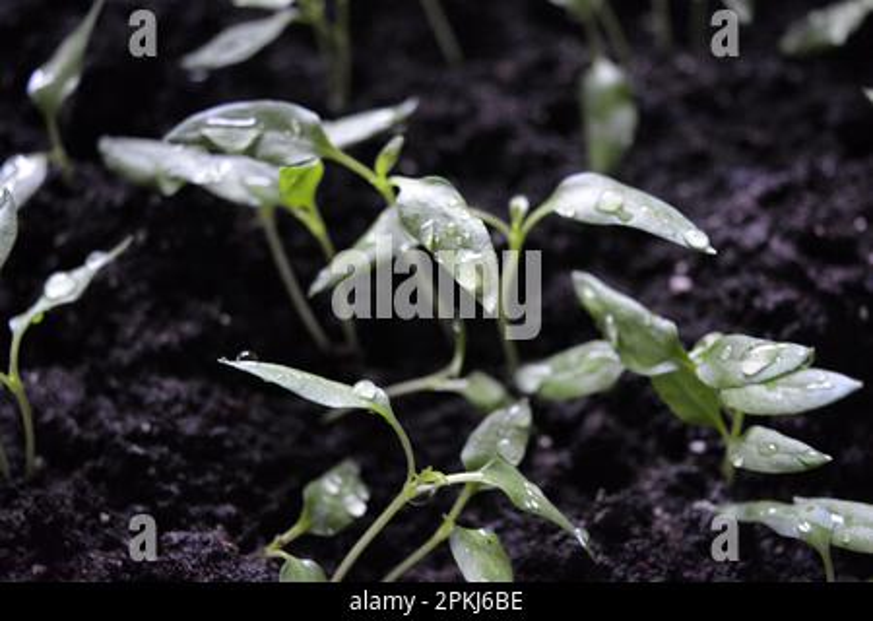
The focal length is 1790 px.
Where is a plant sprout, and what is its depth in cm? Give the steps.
Position in the image: (476, 476)
Endpoints: (227, 363), (584, 534)
Apparent size = sqrt((584 - 227)^2 + (534 - 363)^2) = 396 px
True size ≈ 5.7 cm
Distance = focal length * true size / apparent size = 1790 * 5.7 / 396 = 25.8 cm
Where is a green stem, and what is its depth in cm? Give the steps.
Position in the image: (291, 278)
Endpoints: (260, 210), (323, 350)
Apparent size = sqrt((323 - 260)^2 + (350 - 210)^2) = 154 px
True size ≈ 2.6 cm
Distance = focal length * true size / apparent size = 1790 * 2.6 / 154 = 30.2 cm
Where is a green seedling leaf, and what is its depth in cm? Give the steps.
Position in the image: (193, 169)
Endpoints: (99, 150), (278, 189)
Apparent size = sqrt((278 - 99)^2 + (189 - 150)^2) = 183 px
True size ≈ 2.9 cm
Distance = focal length * true size / apparent size = 1790 * 2.9 / 183 = 28.4 cm
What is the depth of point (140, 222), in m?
0.309
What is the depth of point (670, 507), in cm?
28.5
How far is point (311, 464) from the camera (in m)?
0.293
